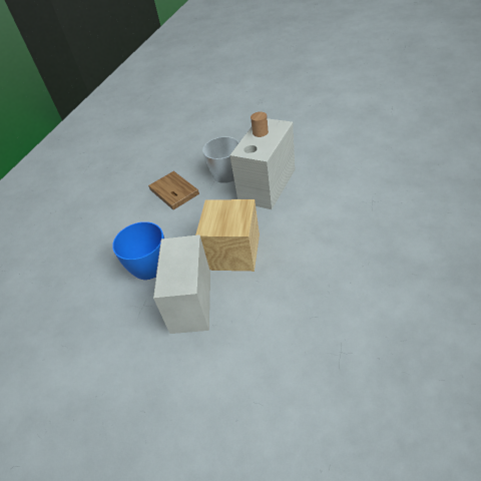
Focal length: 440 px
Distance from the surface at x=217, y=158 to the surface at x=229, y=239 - 6 inches
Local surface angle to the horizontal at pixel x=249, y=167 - 90 deg
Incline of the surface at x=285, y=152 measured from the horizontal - 90 deg
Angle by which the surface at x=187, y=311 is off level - 90 deg
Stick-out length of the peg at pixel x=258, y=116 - 1 inch
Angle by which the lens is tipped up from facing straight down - 44 deg
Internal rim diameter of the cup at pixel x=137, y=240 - 2 inches
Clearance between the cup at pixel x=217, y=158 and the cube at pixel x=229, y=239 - 4 inches
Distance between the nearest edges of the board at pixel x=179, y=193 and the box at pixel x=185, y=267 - 5 inches
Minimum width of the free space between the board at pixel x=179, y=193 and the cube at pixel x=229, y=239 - 3 inches
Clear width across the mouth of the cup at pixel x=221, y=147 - 2 inches
